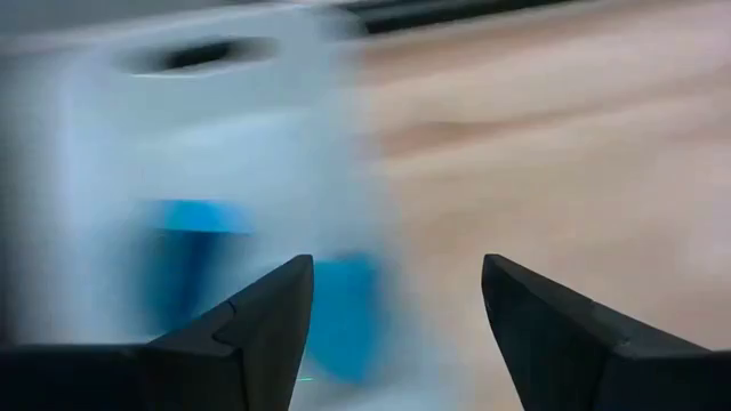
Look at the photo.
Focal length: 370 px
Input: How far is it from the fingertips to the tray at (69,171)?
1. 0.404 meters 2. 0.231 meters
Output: 2
